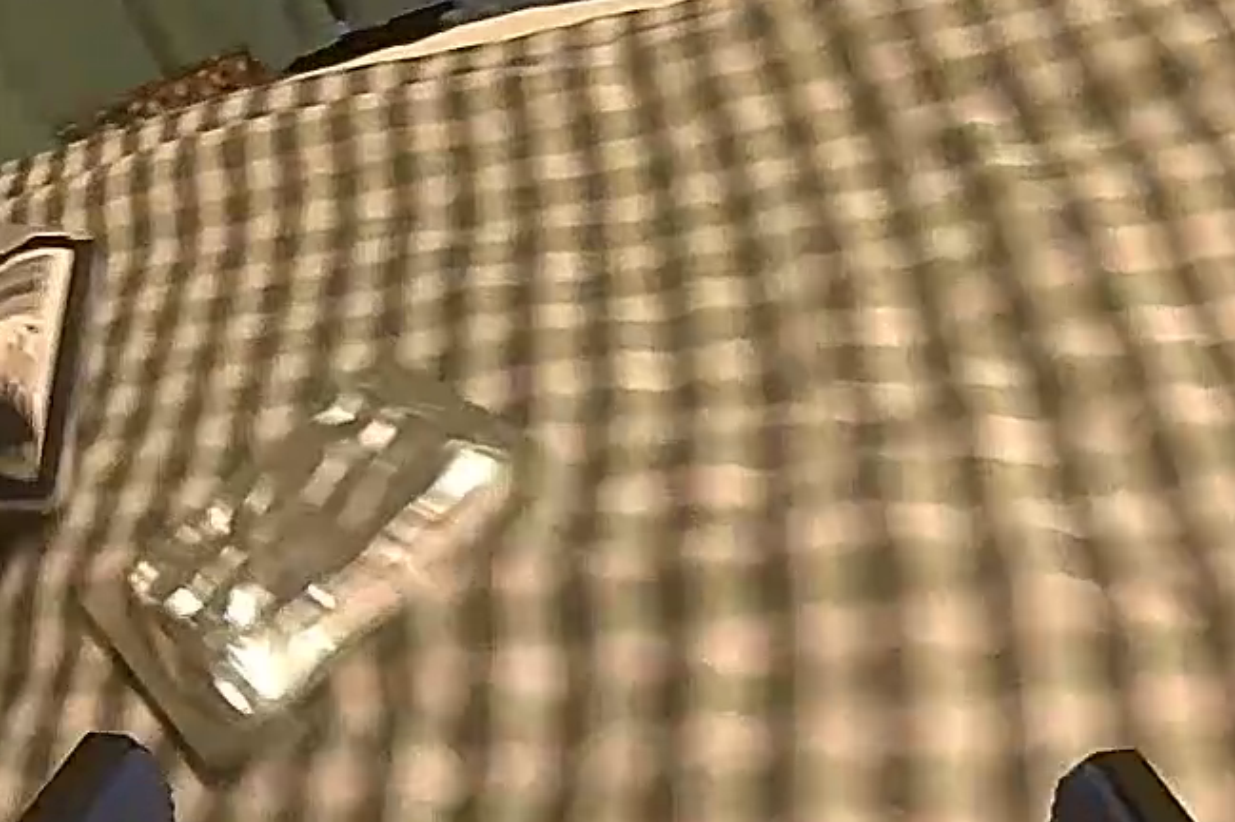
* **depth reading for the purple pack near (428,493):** No purple pack visible.
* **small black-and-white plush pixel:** Not in the image.
